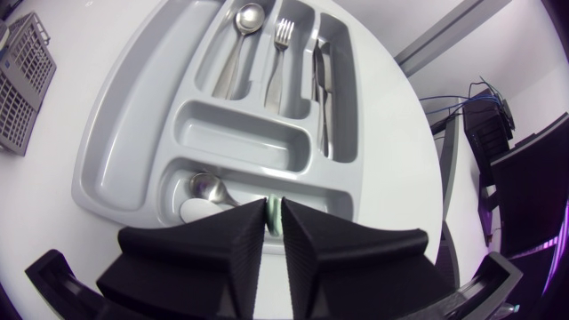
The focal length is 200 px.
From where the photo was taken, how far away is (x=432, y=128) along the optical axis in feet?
2.72

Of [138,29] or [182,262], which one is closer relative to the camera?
[182,262]

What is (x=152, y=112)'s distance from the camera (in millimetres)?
187

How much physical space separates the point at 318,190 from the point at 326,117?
10.9cm

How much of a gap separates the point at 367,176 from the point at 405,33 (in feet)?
2.20

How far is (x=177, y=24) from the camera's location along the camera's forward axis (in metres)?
0.23

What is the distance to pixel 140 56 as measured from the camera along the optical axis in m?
0.17

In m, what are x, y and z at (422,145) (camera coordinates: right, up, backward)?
(0.319, 0.010, -0.358)

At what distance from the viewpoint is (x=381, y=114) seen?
0.33 metres

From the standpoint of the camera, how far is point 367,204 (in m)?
0.25

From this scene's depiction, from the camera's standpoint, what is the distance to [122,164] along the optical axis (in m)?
0.16

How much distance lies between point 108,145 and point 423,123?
580mm

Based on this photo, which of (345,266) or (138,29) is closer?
(345,266)

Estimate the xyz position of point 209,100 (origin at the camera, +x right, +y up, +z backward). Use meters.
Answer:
(-0.059, 0.043, -0.167)

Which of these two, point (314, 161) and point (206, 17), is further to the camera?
point (206, 17)

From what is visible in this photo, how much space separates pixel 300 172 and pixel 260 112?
0.07 meters

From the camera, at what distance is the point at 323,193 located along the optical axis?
8.10 inches
